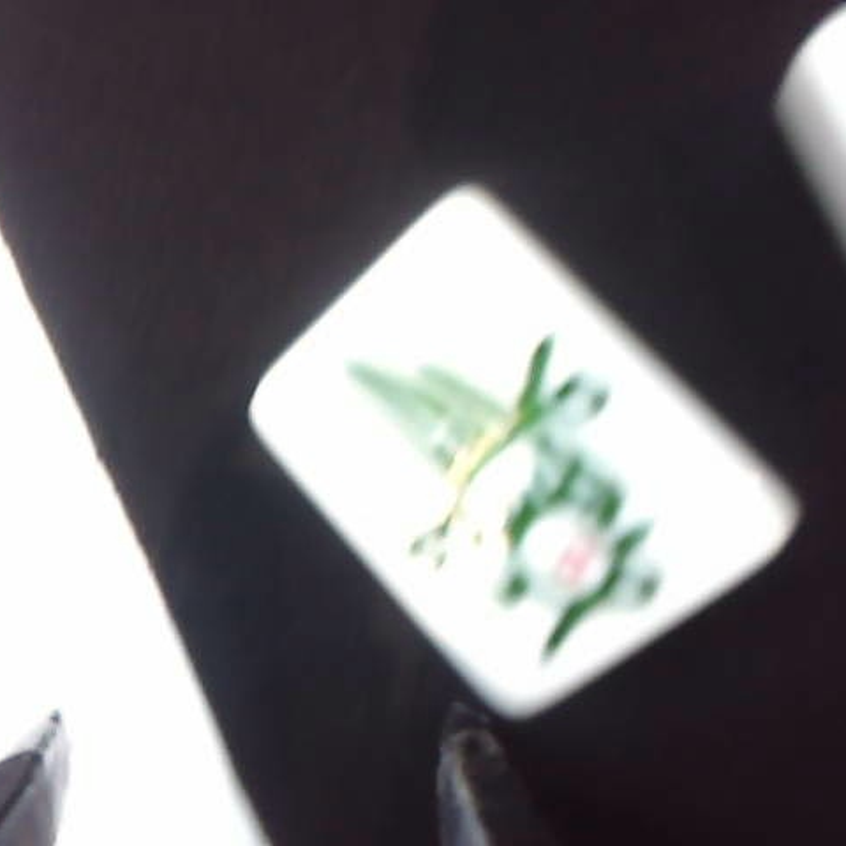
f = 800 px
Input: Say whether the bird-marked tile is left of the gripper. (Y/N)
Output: N
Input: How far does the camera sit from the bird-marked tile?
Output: In camera coordinates, the bird-marked tile has a depth of 72 millimetres.
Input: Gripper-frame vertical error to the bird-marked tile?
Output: The end-effector-frame vertical offset from the gripper line to the bird-marked tile comes out to 42 millimetres up.
